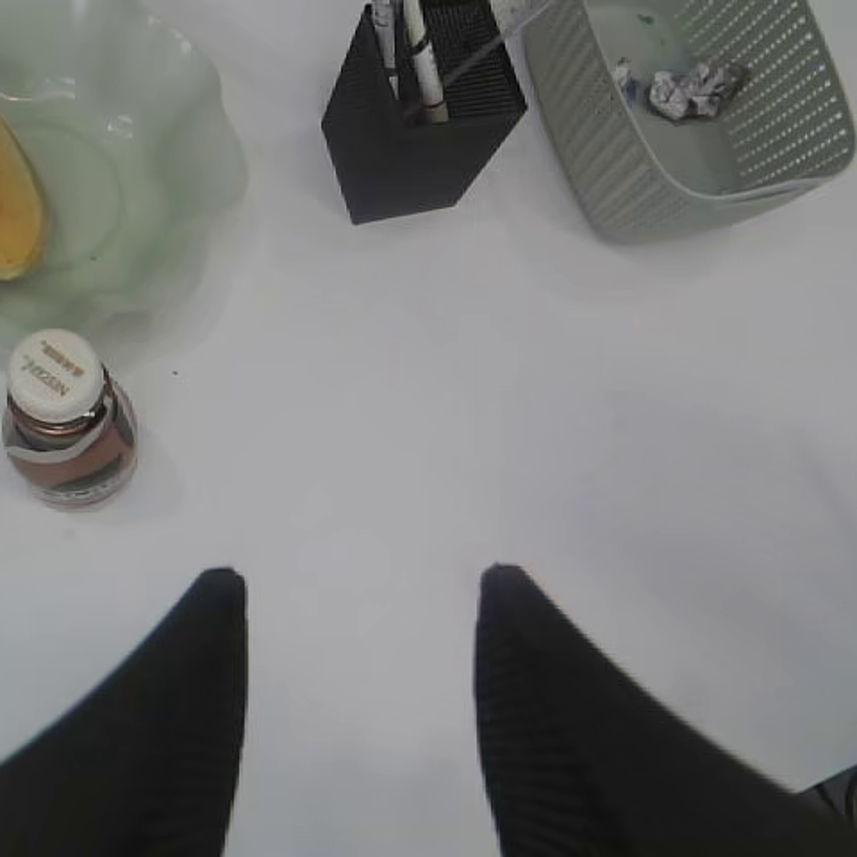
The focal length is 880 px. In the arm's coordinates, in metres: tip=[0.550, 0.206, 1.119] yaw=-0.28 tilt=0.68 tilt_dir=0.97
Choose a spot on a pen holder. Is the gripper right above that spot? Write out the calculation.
Pen holder: at (400, 165)
Where the gripper would land: (183, 636)
Gap right in the image ≈ 0.097 m
Gap up in the image ≈ 0.248 m
Image right, in the arm's axes = (cos(yaw), sin(yaw)) = (cos(-0.28), sin(-0.28)) = (0.961, -0.276)
Image up, in the arm's axes = (-sin(yaw), cos(yaw)) = (0.276, 0.961)
Move = gap right × image right + gap up × image up = 0.097 × (0.961, -0.276) + 0.248 × (0.276, 0.961) = (0.162, 0.212) m
Goal = tip + move = (0.550, 0.206) + (0.162, 0.212) = (0.712, 0.418) m
Distance to move = √(0.162² + 0.212²) = 0.267 m
Lined up (within 0.02 m)? 0.267 ≥ 0.02, so no
